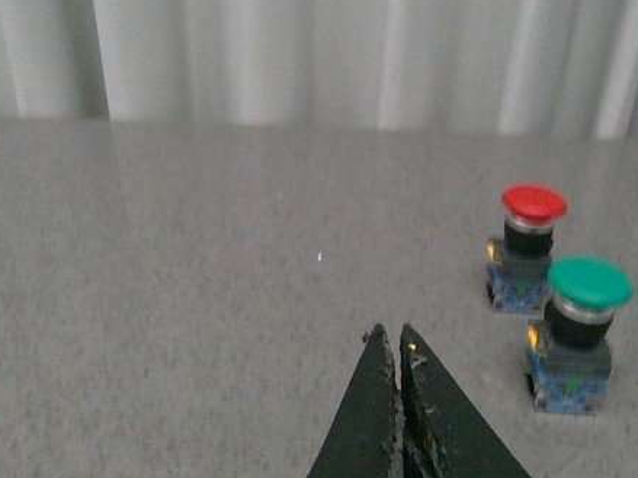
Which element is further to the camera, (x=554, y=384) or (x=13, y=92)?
(x=13, y=92)

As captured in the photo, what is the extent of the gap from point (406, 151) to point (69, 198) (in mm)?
339

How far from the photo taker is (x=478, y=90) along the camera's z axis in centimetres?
67.0

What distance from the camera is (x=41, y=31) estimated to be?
0.644 meters

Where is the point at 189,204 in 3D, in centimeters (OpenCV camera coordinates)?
(-11.2, -3.1, 50.6)

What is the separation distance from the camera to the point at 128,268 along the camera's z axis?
16.46 inches

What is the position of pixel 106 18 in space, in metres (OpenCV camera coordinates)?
(-0.230, -0.239, 0.619)

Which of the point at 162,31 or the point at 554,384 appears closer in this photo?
the point at 554,384

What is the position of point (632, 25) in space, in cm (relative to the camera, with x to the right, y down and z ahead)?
(33.6, -22.8, 59.9)

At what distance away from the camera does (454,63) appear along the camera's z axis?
2.155ft

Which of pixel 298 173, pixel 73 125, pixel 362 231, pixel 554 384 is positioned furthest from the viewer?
pixel 73 125

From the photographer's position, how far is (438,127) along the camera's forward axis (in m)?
0.693

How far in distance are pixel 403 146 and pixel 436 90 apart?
0.280ft

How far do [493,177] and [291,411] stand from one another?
35.6cm

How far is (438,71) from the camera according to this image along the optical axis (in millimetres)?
655

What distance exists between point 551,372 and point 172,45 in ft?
1.806

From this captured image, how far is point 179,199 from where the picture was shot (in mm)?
514

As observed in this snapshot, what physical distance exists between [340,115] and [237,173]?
188 mm

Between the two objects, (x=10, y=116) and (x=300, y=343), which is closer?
(x=300, y=343)

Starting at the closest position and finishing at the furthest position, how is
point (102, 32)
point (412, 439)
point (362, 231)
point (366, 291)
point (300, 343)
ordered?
point (412, 439)
point (300, 343)
point (366, 291)
point (362, 231)
point (102, 32)

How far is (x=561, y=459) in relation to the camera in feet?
0.913

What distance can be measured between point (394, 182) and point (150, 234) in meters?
0.230

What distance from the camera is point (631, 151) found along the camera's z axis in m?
0.643
